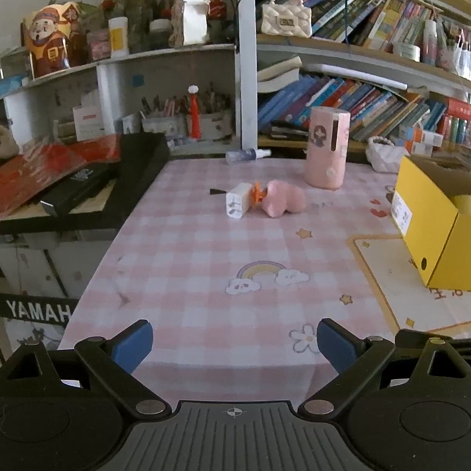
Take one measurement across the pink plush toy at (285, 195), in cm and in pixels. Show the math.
True span ≈ 5.8 cm
Edge pixels: (279, 216), (290, 184)
Span in the image = √((290 - 279)² + (216 - 184)²) = 34 px
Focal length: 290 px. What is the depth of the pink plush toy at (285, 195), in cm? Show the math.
Distance from the camera = focal length × true span / span in the image = 290 × 5.8 / 34 = 49.5 cm
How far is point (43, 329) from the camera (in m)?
0.90
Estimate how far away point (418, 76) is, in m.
0.71
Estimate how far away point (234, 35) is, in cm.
56.6
